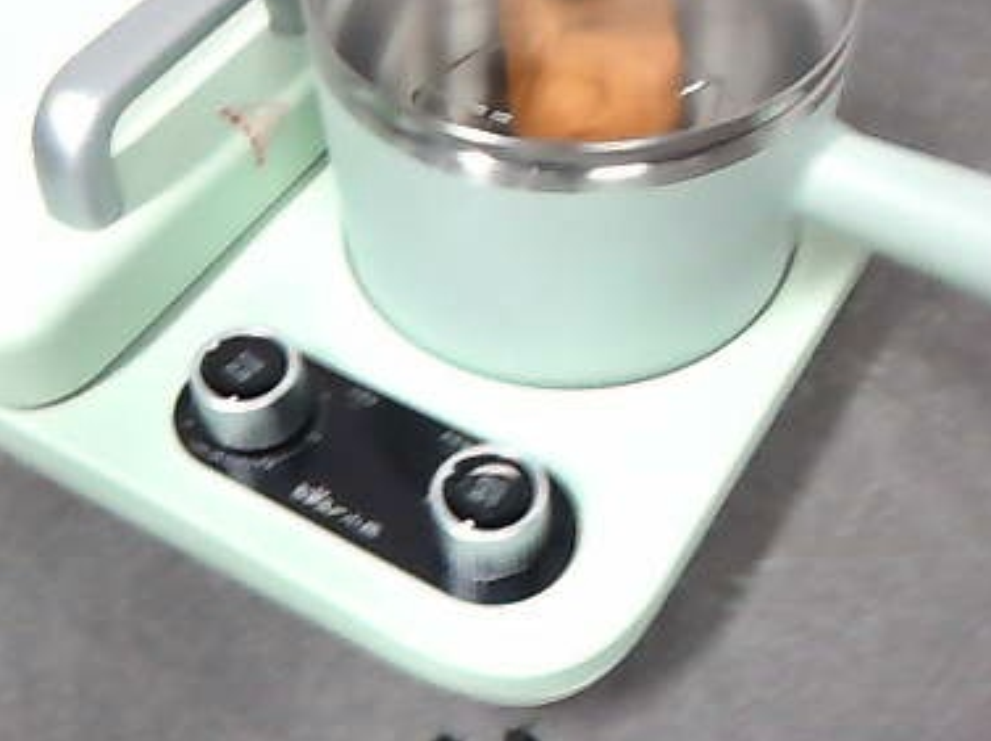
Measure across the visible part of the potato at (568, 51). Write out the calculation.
Physical span ~ 5.1 cm
Edge pixels: (507, 54), (681, 47)
Apparent span = sqrt((681 - 507)**2 + (54 - 47)**2) = 174 px
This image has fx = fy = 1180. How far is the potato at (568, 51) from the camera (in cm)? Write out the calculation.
Distance from the camera = focal length * physical span / apparent span = 1180 * 5.1 / 174 = 34.6 cm
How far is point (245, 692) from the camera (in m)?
0.375
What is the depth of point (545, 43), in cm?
33.9
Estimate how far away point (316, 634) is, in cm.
38.6
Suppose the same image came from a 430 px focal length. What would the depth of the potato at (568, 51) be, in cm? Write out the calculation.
Distance from the camera = focal length * physical span / apparent span = 430 * 5.1 / 174 = 12.6 cm
